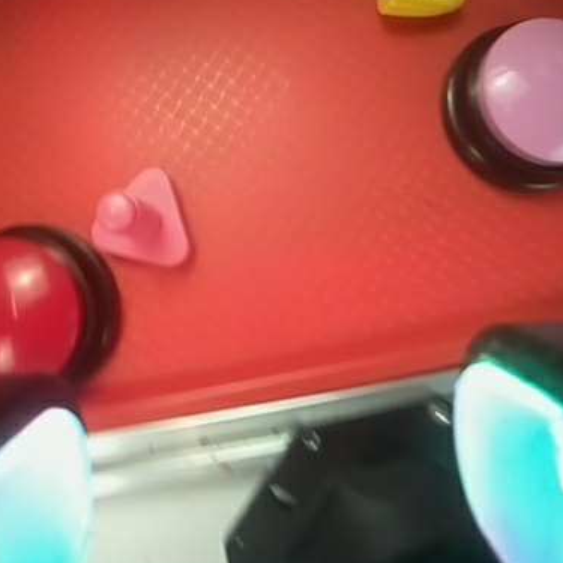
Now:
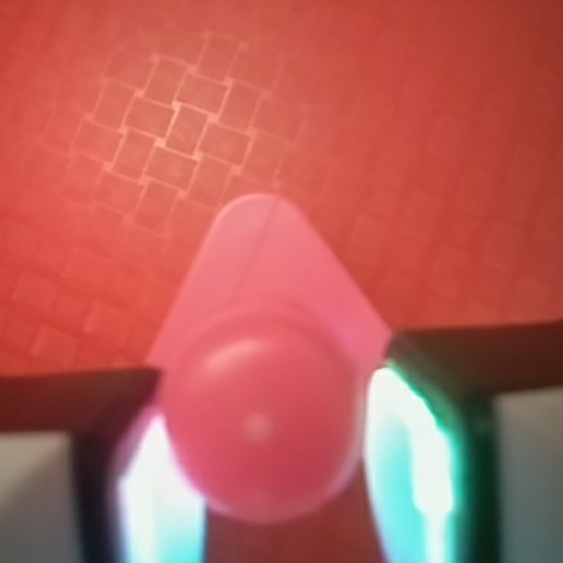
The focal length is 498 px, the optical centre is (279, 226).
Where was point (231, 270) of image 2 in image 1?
[166, 190]
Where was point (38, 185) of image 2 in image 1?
[103, 140]
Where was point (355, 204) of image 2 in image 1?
[218, 178]
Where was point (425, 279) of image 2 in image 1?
[235, 212]
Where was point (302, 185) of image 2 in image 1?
[201, 166]
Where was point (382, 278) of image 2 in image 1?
[219, 207]
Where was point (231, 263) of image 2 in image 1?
[166, 187]
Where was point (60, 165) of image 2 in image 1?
[113, 135]
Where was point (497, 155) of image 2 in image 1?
[277, 173]
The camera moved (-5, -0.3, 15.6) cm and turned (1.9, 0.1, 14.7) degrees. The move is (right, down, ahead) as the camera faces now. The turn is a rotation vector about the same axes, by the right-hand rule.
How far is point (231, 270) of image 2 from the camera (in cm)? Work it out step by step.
Match in image 1: (166, 190)
Lens distortion: small
Without the rotation = (166, 190) rotated by (-1.9, -0.1, -14.7) degrees = (162, 236)
Parallax in x = 162 - 231 = -69 px
Pixels from centre = 162 - 279 = -117 px
Depth = (focal length * move right - pixels from centre * move ahead) / parallax = (498 * (-5) - (-117) * 15.6) / (-69) = (-2490 - (-1825.2)) / (-69) = -664.8 / (-69) = 9.6 cm
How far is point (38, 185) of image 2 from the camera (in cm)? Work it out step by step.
Match in image 1: (103, 140)
Lens distortion: small
Without the rotation = (103, 140) rotated by (-1.9, -0.1, -14.7) degrees = (89, 204)
Parallax in x = 89 - 38 = 51 px
Pixels from centre = 89 - 279 = -190 px
Depth = (focal length * move right - pixels from centre * move ahead) / parallax = (498 * (-5) - (-190) * 15.6) / 51 = (-2490 - (-2964)) / 51 = 474 / 51 = 9.3 cm
